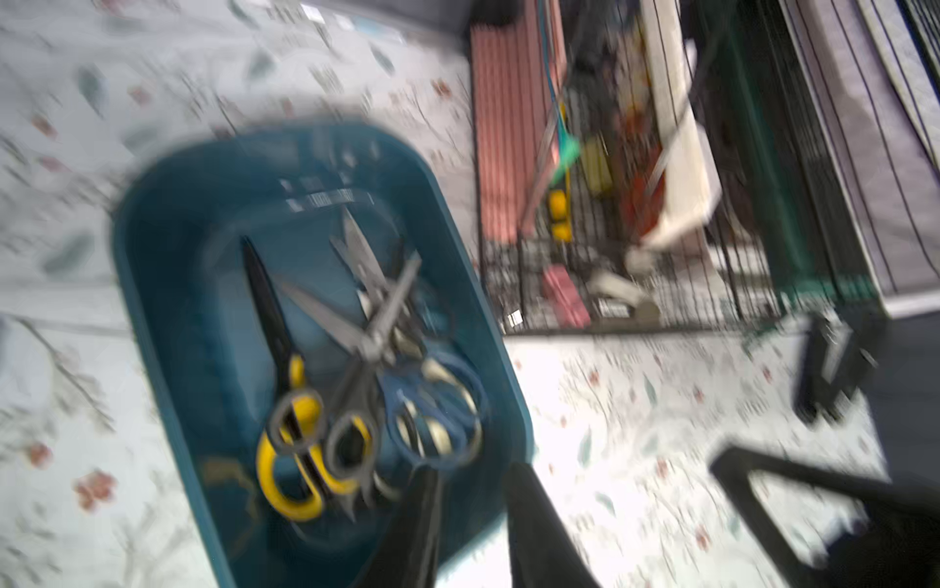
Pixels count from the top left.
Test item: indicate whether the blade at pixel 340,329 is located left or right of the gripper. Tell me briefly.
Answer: Easy: left.
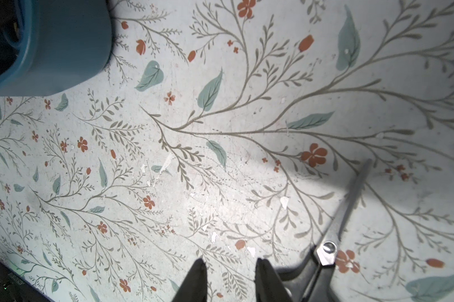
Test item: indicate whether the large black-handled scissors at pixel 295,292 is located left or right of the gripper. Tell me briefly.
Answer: Easy: right.
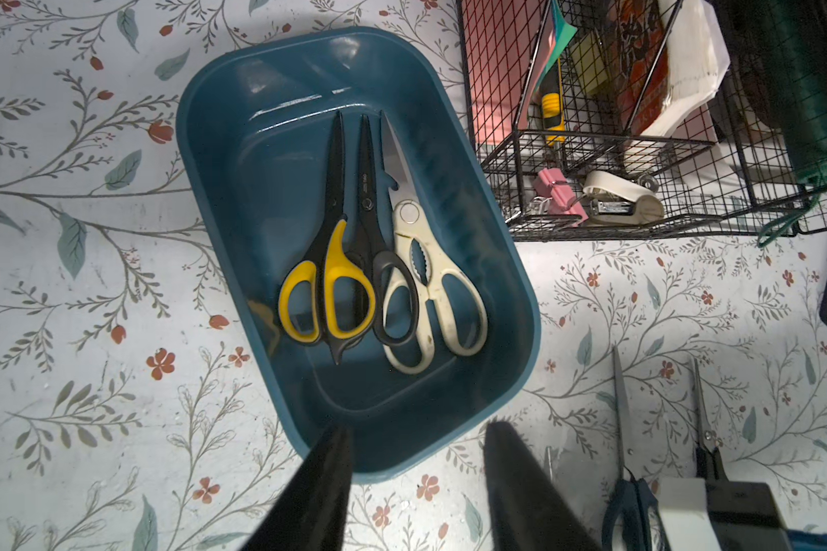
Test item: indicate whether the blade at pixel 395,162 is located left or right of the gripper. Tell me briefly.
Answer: Easy: left.
